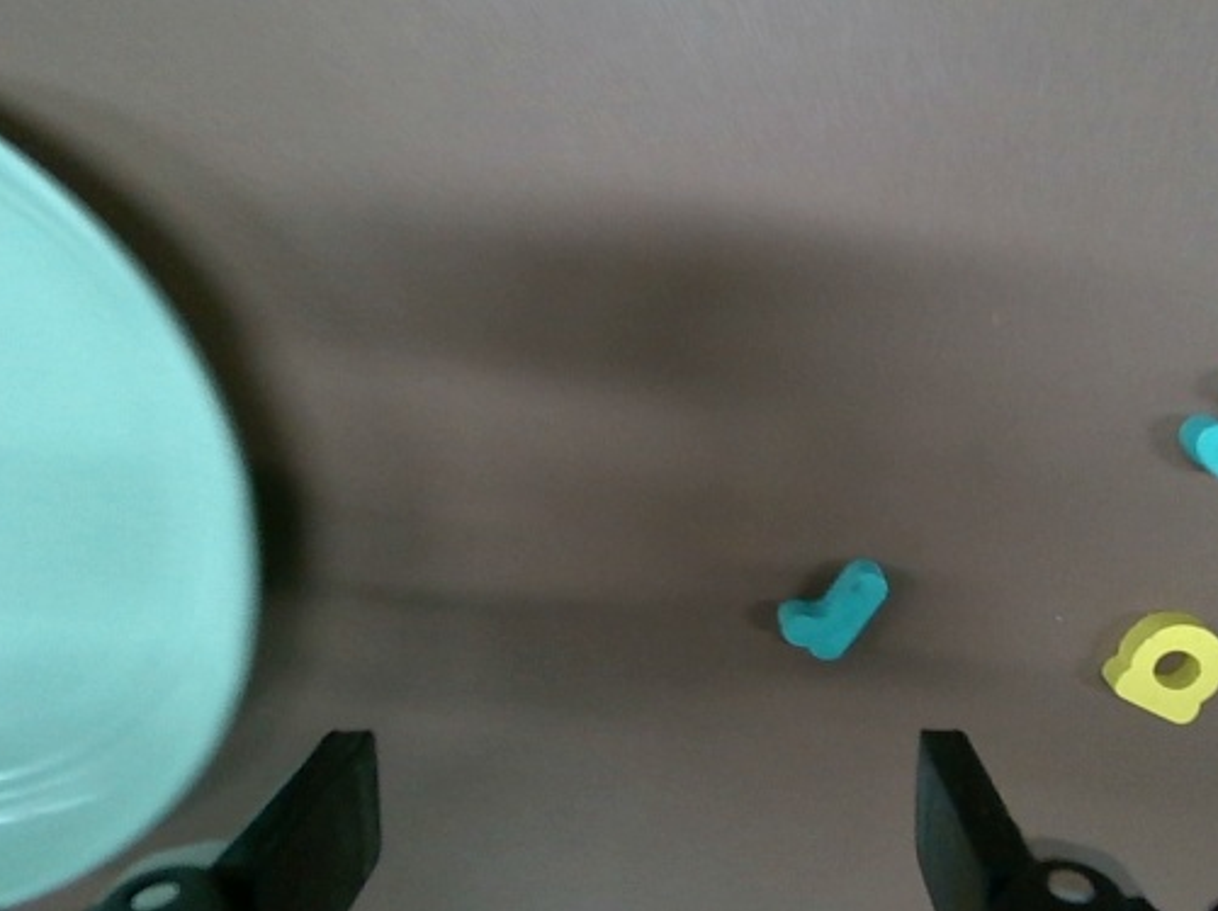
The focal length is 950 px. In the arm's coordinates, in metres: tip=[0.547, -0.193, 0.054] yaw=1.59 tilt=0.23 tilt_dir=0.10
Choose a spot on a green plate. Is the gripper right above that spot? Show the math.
Green plate: pixel (44, 581)
Going straight down, the gripper lands at: (657, 585)
Gap right in the picture ≈ -0.136 m
Gap up in the picture ≈ 0.010 m
Picture right, in the arm's axes = (cos(yaw), sin(yaw)) = (cos(1.59), sin(1.59)) = (-0.019, 1.000)
Picture up, in the arm's axes = (-sin(yaw), cos(yaw)) = (-1.000, -0.019)
Move = gap right × picture right + gap up × picture up = -0.136 × (-0.019, 1.000) + 0.010 × (-1.000, -0.019) = (-0.007, -0.136) m
New position = tip + move = (0.547, -0.193) + (-0.007, -0.136) = (0.540, -0.329) m
Distance to move = √((-0.007)² + (-0.136)²) = 0.136 m
Lined up (within 0.02 m)? 0.136 ≥ 0.02, so no
